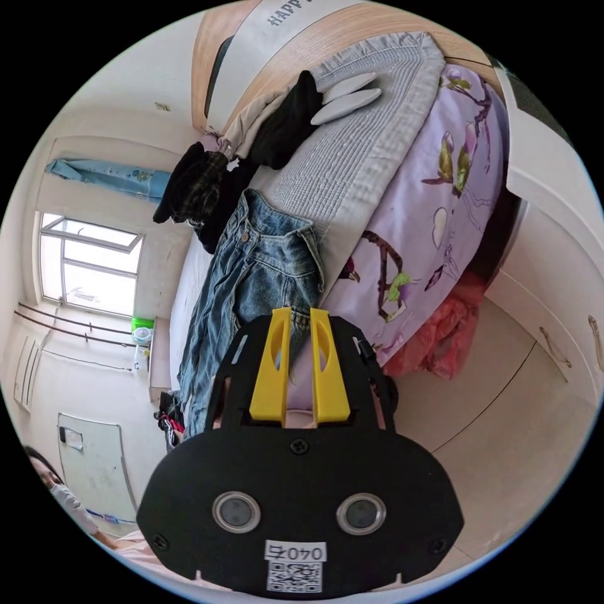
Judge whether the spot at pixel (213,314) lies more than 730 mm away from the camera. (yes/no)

No.

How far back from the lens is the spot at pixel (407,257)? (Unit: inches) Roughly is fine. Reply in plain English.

Along the camera's viewing axis, the spot at pixel (407,257) is 6 in out.

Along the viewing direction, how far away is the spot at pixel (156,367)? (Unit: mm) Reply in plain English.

The estimated depth of the spot at pixel (156,367) from the camera is 1612 mm.

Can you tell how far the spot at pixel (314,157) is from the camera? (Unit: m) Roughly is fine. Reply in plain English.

From the lens, the spot at pixel (314,157) is about 0.23 m away.

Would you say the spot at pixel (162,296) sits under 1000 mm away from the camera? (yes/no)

No.

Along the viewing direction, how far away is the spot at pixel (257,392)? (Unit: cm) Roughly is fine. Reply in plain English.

The camera is separated from the spot at pixel (257,392) by 7 cm.

